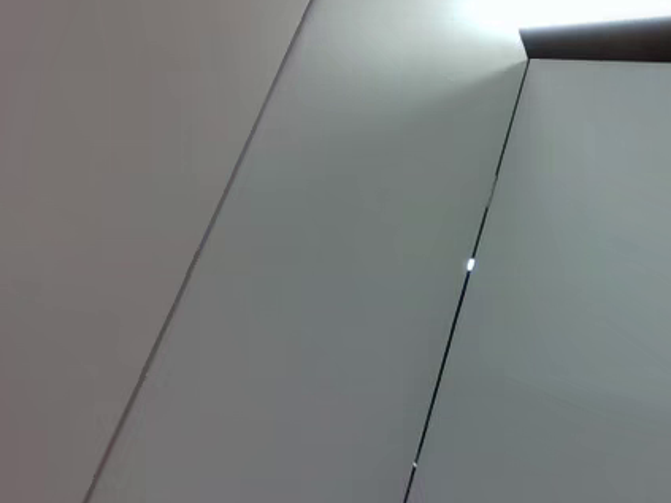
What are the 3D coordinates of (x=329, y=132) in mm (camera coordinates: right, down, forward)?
(-5, -93, 758)

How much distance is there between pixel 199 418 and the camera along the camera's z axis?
0.63 meters

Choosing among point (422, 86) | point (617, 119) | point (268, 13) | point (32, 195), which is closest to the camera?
point (32, 195)

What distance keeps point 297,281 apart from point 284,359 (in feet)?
0.19

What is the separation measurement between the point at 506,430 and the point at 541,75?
0.48 meters

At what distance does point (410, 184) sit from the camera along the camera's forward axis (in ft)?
2.96

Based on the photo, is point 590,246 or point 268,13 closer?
point 268,13

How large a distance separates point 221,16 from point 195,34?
0.100 ft

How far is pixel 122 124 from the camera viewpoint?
547mm

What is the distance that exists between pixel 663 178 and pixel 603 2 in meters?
2.21

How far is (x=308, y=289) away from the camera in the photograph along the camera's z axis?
74.2 cm

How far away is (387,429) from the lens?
0.89m

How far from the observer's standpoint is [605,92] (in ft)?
3.69

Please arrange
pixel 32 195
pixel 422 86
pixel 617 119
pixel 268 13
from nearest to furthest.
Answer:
pixel 32 195 → pixel 268 13 → pixel 422 86 → pixel 617 119

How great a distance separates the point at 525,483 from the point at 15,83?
61.4cm

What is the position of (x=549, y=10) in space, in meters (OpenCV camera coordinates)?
(0.710, -0.801, 3.183)

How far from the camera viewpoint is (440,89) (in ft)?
3.13

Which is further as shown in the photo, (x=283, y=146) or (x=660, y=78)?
(x=660, y=78)

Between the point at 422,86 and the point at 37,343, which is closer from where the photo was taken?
the point at 37,343

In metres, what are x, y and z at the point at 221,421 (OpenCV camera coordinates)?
(-0.076, 0.113, 0.649)

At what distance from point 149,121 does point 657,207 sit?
622 mm

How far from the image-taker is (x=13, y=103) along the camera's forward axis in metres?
0.48

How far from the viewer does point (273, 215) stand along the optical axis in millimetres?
691
